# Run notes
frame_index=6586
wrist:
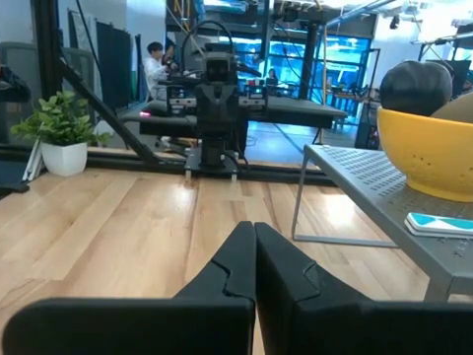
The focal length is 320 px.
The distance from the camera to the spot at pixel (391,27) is 186.8 inches.
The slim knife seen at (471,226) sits 8.5 inches from the camera.
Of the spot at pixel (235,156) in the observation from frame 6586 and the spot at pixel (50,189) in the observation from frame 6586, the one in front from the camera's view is the spot at pixel (50,189) in the observation from frame 6586.
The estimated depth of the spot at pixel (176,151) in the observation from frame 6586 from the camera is 36.1 inches.
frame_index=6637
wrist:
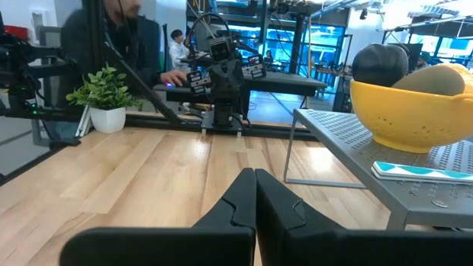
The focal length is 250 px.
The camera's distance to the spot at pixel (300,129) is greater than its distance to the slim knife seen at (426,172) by 25.0 inches.
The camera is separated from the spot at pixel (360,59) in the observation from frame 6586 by 198.2 inches.
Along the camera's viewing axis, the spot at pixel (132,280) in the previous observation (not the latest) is 14.8 inches out.
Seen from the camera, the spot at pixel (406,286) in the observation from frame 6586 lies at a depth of 16.9 inches.
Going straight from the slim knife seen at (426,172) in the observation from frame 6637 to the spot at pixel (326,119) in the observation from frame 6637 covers 8.2 inches.
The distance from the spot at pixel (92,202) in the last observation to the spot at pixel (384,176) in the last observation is 15.9 inches.
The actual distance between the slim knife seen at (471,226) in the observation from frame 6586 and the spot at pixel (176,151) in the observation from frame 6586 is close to 30.8 inches.
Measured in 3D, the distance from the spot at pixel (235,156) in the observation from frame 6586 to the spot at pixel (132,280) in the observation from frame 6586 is 19.0 inches.
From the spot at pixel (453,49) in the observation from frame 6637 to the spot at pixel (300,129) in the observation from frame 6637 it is 200.0 inches.
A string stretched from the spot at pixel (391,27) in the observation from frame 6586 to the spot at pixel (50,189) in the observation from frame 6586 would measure 211.9 inches.
